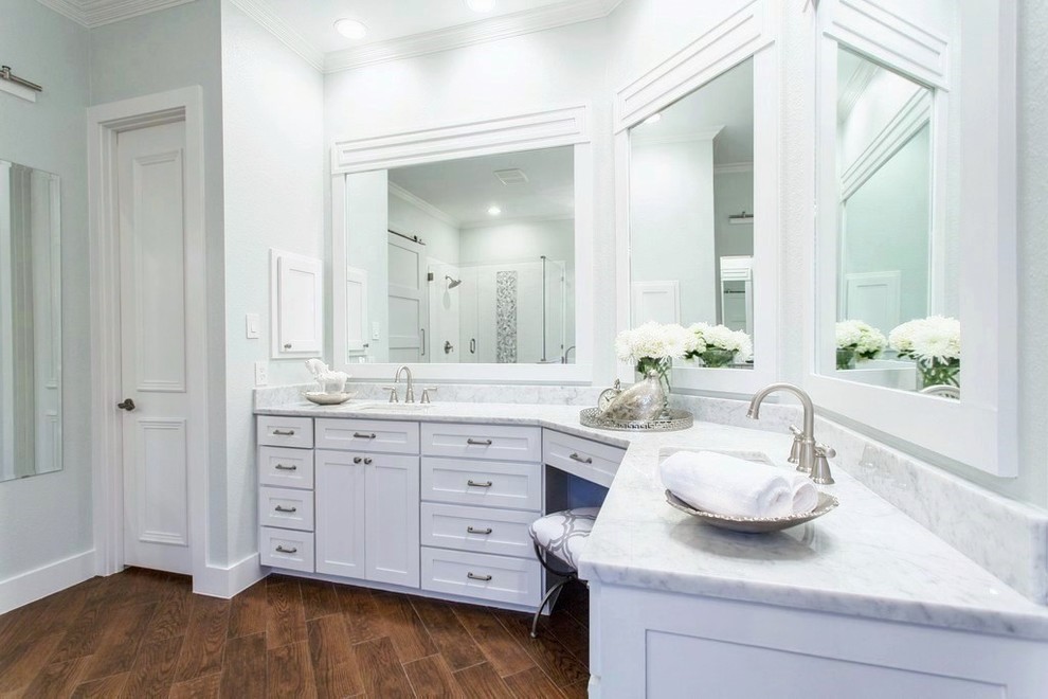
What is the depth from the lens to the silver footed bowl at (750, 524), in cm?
74.0
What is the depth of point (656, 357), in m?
1.836
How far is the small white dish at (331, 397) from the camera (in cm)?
244.3
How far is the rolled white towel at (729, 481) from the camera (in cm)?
76.7
